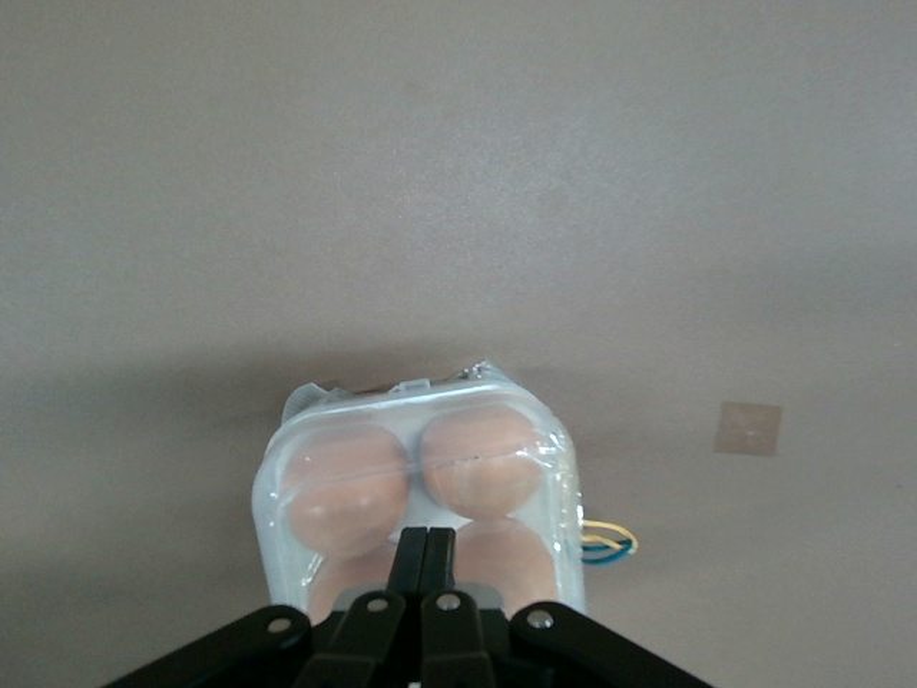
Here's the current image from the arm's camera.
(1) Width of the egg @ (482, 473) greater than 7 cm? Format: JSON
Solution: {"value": false}
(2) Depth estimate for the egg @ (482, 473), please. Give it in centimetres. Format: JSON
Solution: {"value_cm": 17}
